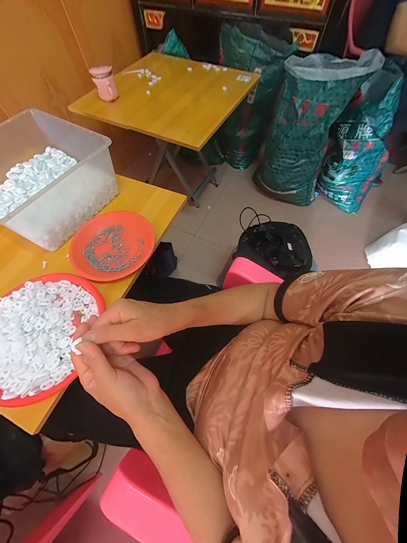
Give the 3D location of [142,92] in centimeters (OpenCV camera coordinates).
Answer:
(-26.8, -78.1, 88.1)

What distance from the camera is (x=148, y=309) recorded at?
275 mm

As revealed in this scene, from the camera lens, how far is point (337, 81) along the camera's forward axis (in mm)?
646

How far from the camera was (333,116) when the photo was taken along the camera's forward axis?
73.5cm

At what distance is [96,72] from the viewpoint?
2.305 ft

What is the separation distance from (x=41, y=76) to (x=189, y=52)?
67.3 centimetres

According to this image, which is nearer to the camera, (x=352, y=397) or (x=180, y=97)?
(x=352, y=397)

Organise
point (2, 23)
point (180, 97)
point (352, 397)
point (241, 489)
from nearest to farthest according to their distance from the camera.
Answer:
point (352, 397) → point (241, 489) → point (2, 23) → point (180, 97)

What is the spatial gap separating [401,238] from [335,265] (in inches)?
10.02

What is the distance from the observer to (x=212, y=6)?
76.7 cm

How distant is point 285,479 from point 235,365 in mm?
143

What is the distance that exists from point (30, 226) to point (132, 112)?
29.21 inches

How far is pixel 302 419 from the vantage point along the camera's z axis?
0.726ft

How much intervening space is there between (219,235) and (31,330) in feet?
2.948

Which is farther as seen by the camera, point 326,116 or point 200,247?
point 200,247

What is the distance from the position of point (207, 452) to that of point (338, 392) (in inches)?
8.69

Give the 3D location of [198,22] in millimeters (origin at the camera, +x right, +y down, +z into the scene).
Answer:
(-21, -1044, 846)

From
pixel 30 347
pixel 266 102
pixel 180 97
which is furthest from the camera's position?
pixel 180 97

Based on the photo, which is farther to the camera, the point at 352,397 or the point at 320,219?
the point at 320,219

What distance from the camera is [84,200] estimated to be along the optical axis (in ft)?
1.653

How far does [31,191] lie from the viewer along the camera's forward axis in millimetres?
519

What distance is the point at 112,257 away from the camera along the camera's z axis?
19.03 inches

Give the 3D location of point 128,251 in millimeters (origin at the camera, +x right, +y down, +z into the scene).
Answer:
(-182, -49, 491)
